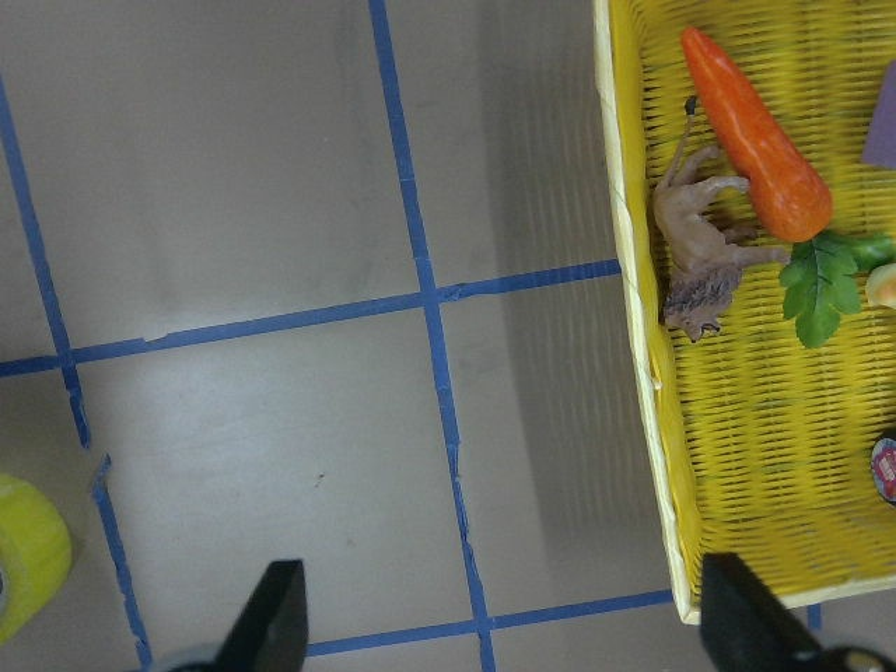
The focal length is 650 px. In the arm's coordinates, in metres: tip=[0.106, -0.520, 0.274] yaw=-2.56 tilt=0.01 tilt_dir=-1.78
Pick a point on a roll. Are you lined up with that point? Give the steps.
Roll: at (35, 542)
Going straight down, the gripper lands at: (468, 378)
Error right in the picture ≈ -0.291 m
Error up in the picture ≈ -0.101 m
Picture right, in the arm's axes = (cos(yaw), sin(yaw)) = (cos(-2.56), sin(-2.56)) = (-0.836, -0.549)
Picture up, in the arm's axes = (-sin(yaw), cos(yaw)) = (0.549, -0.836)
Move = error right × picture right + error up × picture up = -0.291 × (-0.836, -0.549) + (-0.101) × (0.549, -0.836) = (0.188, 0.244) m
Target = tip + move = (0.106, -0.520) + (0.188, 0.244) = (0.294, -0.276) m
Distance to move = √(0.188² + 0.244²) = 0.308 m
Lined up (within 0.02 m)? 0.308 ≥ 0.02, so no
